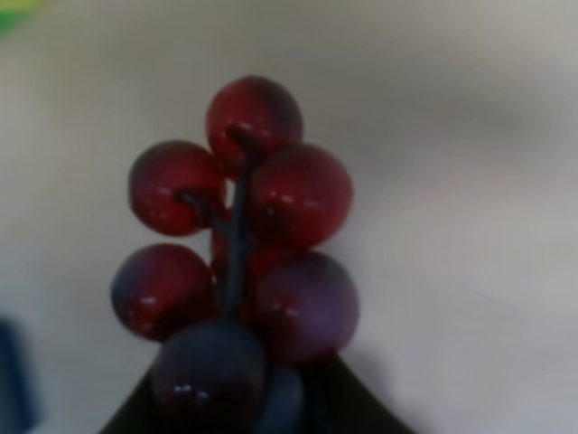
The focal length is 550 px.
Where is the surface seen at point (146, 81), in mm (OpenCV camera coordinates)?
(-51, -51, 194)

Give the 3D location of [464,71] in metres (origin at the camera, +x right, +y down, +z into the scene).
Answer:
(0.048, -0.044, 0.158)

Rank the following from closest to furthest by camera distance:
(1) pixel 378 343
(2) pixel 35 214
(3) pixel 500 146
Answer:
(3) pixel 500 146
(1) pixel 378 343
(2) pixel 35 214

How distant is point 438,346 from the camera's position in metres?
0.181

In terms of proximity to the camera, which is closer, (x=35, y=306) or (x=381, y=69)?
(x=381, y=69)

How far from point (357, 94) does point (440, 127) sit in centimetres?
2.7

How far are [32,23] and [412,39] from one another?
0.138 m

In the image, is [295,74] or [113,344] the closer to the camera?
[295,74]

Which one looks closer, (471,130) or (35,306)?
(471,130)

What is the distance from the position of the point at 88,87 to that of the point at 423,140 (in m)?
0.121

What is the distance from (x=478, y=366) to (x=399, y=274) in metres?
0.038

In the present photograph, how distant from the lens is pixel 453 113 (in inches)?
6.37

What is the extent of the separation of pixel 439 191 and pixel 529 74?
4.0 cm

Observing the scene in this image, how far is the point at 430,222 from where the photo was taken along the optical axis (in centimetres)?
17.2

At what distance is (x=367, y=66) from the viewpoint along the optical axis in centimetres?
16.7

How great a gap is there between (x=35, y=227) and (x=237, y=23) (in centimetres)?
12.1

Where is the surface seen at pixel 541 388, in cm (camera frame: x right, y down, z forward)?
(7.6, 4.9, 17.3)

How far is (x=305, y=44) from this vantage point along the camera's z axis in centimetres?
17.1

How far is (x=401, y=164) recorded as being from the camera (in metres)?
0.170

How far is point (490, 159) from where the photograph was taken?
16.1 cm

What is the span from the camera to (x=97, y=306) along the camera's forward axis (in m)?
0.229

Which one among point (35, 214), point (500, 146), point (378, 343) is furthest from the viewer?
point (35, 214)

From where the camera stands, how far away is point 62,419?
255 mm
